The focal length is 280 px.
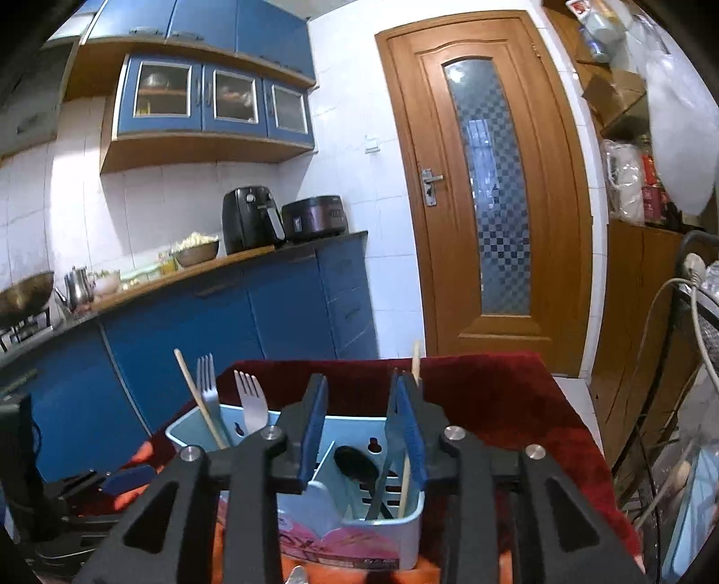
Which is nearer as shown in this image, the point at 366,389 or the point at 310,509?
the point at 310,509

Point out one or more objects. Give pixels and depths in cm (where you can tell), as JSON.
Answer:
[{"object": "wooden door", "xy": [490, 189], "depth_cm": 104.1}, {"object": "plastic bag", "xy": [678, 131]}]

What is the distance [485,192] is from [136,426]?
1504mm

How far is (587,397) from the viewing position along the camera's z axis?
0.903m

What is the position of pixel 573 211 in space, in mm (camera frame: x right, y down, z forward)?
(919, -436, 869)

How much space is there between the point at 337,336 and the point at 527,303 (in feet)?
2.996

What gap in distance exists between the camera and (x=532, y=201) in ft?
3.143

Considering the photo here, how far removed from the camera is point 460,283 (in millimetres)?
1259

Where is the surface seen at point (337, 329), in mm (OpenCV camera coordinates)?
(-106, 77, 1252)

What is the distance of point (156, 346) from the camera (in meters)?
0.545

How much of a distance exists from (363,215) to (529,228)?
825mm

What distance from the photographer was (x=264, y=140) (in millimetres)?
1039

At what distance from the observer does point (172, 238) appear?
3.206ft

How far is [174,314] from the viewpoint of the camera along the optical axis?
0.594 metres

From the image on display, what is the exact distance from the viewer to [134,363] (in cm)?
48.9

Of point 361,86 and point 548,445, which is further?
point 361,86

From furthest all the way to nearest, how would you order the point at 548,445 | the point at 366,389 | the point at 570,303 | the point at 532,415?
the point at 570,303
the point at 366,389
the point at 532,415
the point at 548,445

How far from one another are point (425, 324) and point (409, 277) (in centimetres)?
26.2
